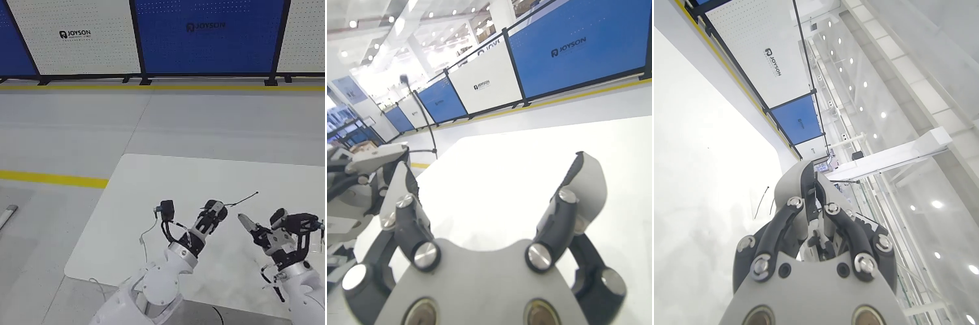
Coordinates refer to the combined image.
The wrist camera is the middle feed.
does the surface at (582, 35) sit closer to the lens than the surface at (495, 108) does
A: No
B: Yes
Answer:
B: Yes
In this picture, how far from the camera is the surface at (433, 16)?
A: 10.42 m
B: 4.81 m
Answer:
B: 4.81 m
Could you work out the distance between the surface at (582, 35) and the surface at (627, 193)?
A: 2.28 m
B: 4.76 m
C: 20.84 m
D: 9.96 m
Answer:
A: 2.28 m
